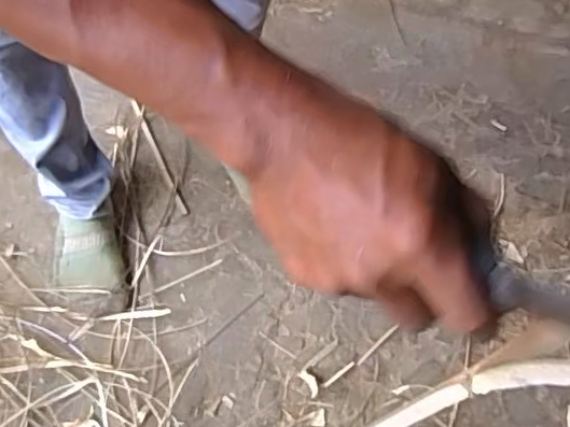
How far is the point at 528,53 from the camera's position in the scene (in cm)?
118.3

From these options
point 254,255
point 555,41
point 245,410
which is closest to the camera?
point 245,410

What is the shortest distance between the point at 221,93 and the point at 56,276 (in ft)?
2.295

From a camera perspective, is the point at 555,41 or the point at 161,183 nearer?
the point at 161,183

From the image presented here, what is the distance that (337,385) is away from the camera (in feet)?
2.996

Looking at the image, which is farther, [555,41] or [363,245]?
[555,41]

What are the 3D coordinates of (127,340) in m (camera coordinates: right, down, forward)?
(-0.220, 0.177, 0.900)

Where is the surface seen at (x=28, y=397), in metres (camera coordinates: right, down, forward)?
(-0.337, 0.242, 0.834)

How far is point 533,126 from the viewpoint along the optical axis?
112.2 centimetres

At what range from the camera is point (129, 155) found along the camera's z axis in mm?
1018

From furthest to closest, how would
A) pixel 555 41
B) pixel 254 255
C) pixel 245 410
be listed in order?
pixel 555 41 > pixel 254 255 > pixel 245 410

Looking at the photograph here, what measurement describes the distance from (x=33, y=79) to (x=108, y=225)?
26.8 cm

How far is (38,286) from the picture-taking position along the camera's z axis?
35.81 inches

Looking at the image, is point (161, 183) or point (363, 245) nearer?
point (363, 245)

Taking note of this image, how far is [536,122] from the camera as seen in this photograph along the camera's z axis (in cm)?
112.4

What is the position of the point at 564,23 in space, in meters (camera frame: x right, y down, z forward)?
(0.476, -0.328, 1.215)

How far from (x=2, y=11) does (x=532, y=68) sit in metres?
1.048

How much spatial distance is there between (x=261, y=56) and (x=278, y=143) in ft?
0.130

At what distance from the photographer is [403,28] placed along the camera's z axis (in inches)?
46.47

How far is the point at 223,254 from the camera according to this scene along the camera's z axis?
969mm

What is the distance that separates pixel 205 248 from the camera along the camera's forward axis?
96.7 centimetres

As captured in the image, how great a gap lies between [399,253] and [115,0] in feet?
0.537

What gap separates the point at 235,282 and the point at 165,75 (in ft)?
2.232
